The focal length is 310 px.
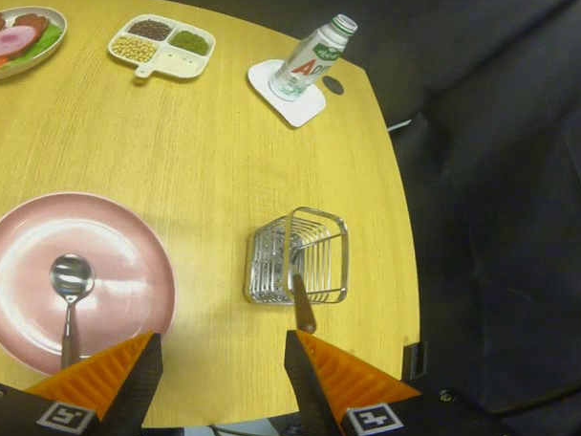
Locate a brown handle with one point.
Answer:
(302, 306)

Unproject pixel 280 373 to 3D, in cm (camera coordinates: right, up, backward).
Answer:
(-0.4, -22.3, -35.0)

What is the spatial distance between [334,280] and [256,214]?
0.521 ft

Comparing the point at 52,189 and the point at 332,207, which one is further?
the point at 332,207

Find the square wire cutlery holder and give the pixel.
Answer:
(298, 256)

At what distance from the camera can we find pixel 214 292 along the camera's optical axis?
343 millimetres

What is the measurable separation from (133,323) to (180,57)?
0.463 meters

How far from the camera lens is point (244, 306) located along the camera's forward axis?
0.357 meters

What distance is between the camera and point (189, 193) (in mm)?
371

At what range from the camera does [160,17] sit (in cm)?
44.6

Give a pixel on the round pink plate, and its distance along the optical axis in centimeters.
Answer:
[14, 274], 21.2 centimeters

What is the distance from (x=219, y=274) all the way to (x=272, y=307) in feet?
0.276

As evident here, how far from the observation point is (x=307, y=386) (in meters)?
0.108

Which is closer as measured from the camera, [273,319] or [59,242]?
[59,242]

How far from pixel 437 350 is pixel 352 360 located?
3.094 ft

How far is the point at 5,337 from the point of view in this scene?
0.180m

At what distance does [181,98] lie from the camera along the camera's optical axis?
417 millimetres

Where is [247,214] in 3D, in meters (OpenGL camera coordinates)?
(-0.056, 0.005, -0.406)

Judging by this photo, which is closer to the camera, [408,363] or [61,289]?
[61,289]

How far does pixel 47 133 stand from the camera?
11.20 inches
